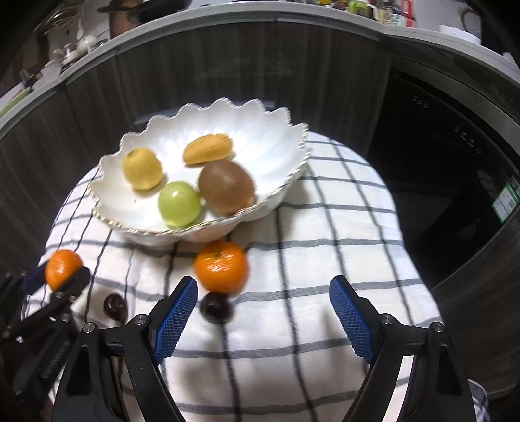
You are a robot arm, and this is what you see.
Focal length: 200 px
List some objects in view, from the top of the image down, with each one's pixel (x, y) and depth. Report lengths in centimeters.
yellow mango: [208, 148]; 25.8 cm
white scalloped bowl: [273, 151]; 26.9 cm
yellow round fruit: [141, 168]; 21.3 cm
brown kiwi: [226, 189]; 19.1 cm
green apple: [179, 204]; 18.9 cm
white checkered tablecloth: [285, 354]; 13.8 cm

